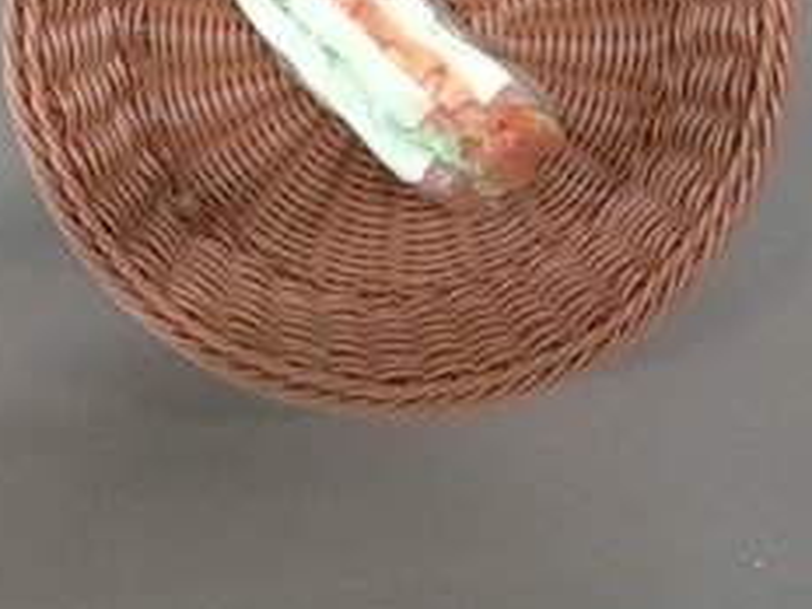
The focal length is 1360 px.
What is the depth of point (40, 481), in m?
0.609
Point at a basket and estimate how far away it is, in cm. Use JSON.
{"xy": [131, 204], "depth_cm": 54.3}
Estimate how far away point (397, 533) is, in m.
0.610
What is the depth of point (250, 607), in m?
0.621
